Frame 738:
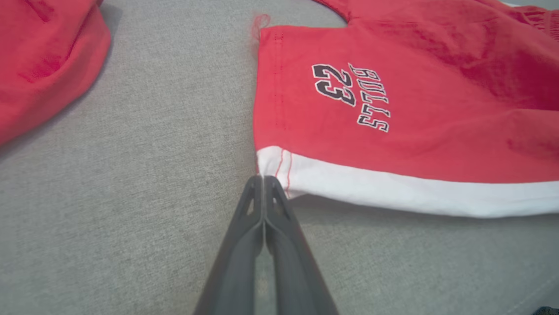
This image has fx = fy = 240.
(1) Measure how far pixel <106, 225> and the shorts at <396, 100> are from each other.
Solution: 20.2 cm.
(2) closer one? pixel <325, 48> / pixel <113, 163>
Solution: Pixel <113, 163>.
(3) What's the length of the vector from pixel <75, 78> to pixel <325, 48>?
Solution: 17.7 cm.
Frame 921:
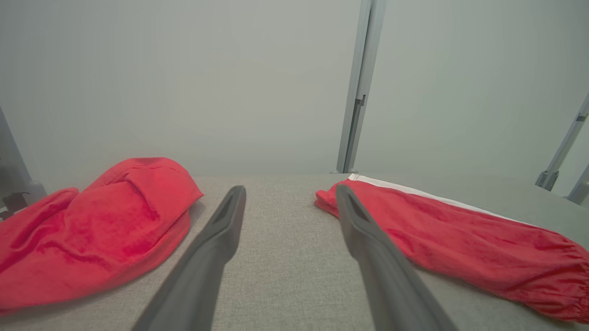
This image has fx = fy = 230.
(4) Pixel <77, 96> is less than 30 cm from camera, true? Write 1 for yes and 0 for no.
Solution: 0
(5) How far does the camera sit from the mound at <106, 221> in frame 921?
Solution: 23.4 cm.
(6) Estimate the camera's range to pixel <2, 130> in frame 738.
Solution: 11.9 cm.
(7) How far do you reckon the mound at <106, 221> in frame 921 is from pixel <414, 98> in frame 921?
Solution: 82.6 cm.
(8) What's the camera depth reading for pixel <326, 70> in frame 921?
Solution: 64.2 cm.
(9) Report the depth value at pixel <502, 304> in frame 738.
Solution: 13.9 cm.
